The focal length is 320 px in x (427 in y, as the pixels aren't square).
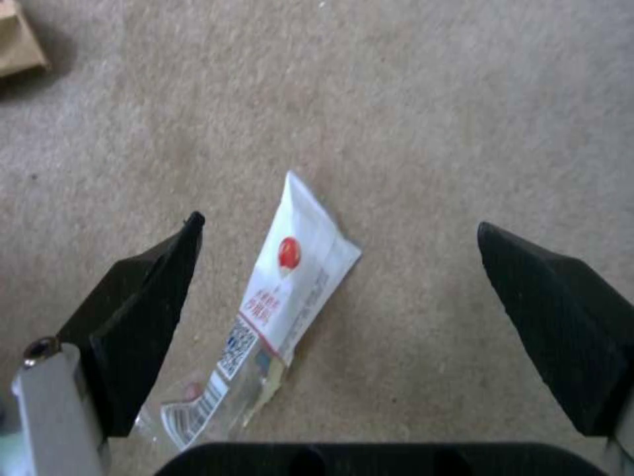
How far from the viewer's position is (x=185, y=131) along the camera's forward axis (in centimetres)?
26.7

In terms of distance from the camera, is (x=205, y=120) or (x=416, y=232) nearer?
(x=416, y=232)

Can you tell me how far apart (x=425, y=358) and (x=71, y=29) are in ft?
1.29

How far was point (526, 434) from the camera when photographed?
0.18m

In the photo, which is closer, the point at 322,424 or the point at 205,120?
the point at 322,424

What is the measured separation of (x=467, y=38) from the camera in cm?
25.9

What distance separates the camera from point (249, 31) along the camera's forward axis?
289 millimetres

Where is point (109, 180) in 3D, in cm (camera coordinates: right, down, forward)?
(-17.1, -3.7, 26.4)

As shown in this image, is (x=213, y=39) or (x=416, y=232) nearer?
(x=416, y=232)

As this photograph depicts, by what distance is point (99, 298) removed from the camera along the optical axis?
8.2cm

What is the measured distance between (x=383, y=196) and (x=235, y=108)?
134 millimetres

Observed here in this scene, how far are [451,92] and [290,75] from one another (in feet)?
0.42

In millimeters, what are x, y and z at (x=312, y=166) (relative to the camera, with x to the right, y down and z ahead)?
(-4, -42, 245)

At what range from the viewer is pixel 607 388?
67mm

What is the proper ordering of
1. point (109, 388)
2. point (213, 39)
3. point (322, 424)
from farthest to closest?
point (213, 39), point (322, 424), point (109, 388)

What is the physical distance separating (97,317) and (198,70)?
0.819 feet

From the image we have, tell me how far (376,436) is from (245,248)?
127 mm

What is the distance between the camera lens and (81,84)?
0.971 ft

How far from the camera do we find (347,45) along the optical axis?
0.27 metres

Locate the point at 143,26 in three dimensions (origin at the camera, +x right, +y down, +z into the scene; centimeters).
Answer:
(-16.6, -15.4, 30.7)

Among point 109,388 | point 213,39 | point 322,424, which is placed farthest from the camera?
point 213,39

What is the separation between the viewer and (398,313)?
209mm

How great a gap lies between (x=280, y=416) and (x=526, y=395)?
0.487ft
